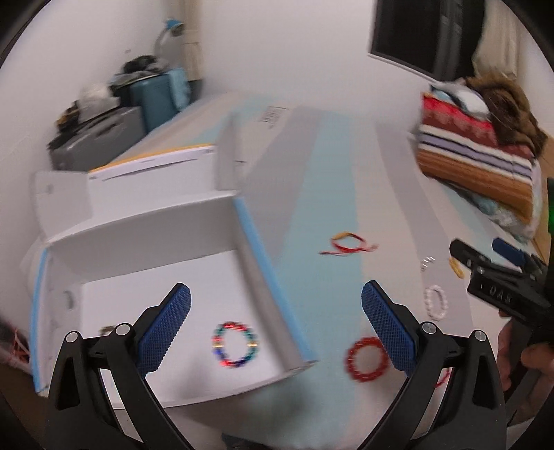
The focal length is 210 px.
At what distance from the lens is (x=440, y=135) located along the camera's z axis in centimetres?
63.9

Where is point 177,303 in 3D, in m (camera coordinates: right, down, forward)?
(-0.048, 0.037, 0.092)

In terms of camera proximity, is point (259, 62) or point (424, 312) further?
point (259, 62)

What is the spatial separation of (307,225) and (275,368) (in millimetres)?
281

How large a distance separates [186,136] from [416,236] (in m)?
0.850

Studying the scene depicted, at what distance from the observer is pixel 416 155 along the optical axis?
824 mm

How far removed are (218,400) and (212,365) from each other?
0.052 m

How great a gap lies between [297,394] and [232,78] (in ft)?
4.625

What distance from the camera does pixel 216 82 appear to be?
1.058 metres

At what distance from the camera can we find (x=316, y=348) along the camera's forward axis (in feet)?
0.863

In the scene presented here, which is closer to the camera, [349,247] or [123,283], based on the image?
[123,283]

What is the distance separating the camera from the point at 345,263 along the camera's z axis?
0.369m

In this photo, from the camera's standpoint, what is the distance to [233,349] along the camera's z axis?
25.1cm

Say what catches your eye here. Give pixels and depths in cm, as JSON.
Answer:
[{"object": "white cardboard box", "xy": [145, 222], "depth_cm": 25.3}]

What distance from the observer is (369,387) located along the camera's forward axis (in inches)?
8.54

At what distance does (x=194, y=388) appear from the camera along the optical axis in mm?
204

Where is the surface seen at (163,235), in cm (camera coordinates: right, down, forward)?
(-16.5, 1.2, 28.4)

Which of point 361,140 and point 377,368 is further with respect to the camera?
point 361,140
